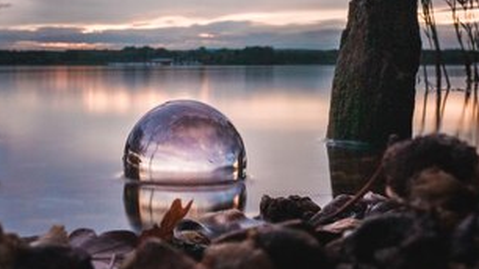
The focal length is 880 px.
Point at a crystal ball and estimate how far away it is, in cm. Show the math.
Location: (183, 146)
Opposite edges: (124, 146), (244, 147)
Apparent size = sqrt((244 - 124)^2 + (147 - 146)^2) = 120 px
True size ≈ 7.7 cm
Depth = focal length * true size / apparent size = 880 * 7.7 / 120 = 56.5 cm
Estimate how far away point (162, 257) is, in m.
0.24
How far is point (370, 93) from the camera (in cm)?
81.0
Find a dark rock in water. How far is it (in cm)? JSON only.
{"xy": [378, 64], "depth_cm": 80.2}
